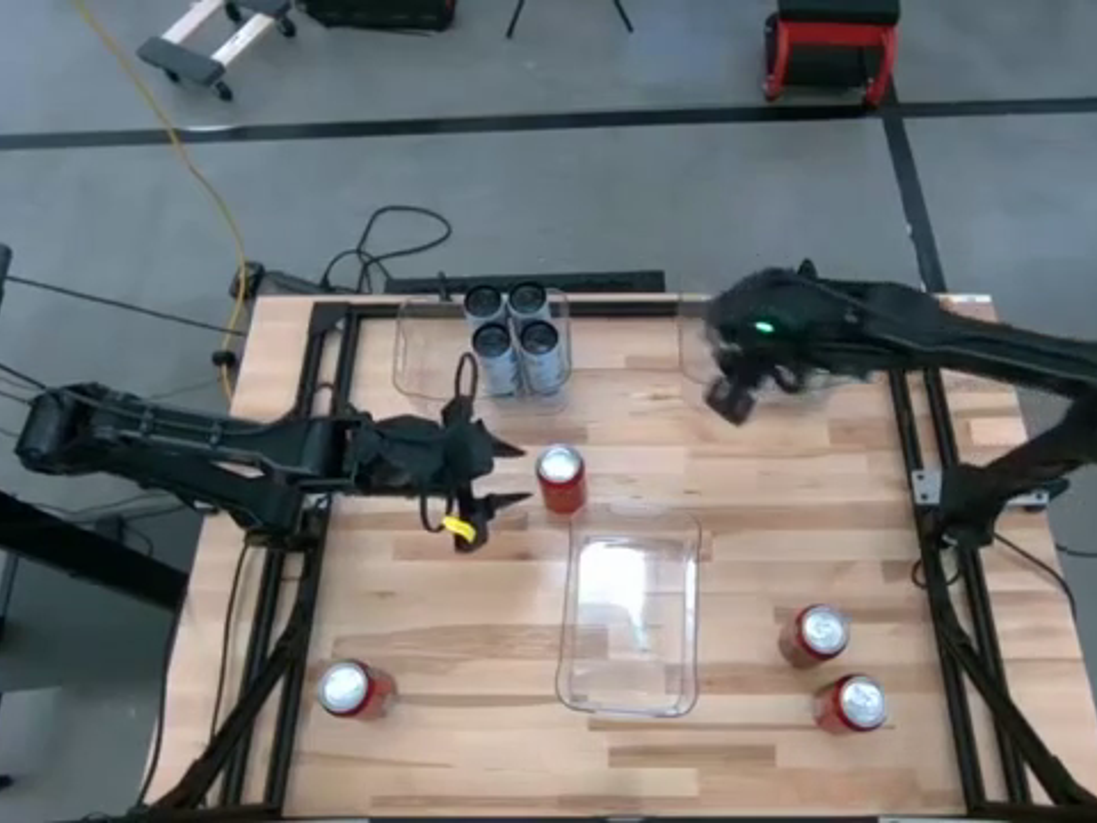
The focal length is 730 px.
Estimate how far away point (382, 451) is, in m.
0.708
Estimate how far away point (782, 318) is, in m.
0.661
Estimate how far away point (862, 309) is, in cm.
66.0
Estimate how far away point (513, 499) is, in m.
0.865
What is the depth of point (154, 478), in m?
0.794
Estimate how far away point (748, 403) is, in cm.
78.8
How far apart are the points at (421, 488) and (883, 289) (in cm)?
51.6
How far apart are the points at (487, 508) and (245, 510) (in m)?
0.306
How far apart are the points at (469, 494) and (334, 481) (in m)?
0.154
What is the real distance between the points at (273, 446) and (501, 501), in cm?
25.4
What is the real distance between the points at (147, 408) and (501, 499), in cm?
37.0
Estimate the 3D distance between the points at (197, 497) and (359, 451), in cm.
26.5
